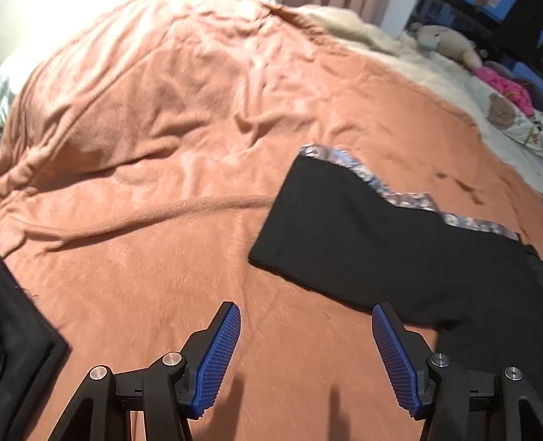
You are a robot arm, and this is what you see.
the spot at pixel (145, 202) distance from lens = 9.1in
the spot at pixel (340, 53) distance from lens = 22.2in
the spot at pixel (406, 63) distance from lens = 24.6in
